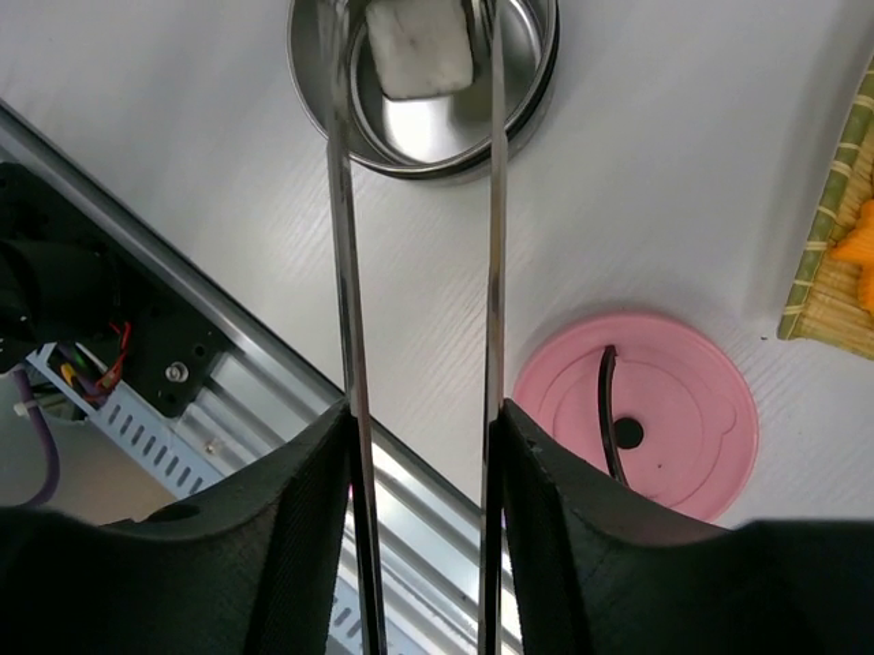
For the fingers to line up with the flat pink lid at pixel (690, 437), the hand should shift 13.1 centimeters to the right.
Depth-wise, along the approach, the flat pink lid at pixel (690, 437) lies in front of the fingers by 5.0 centimeters.
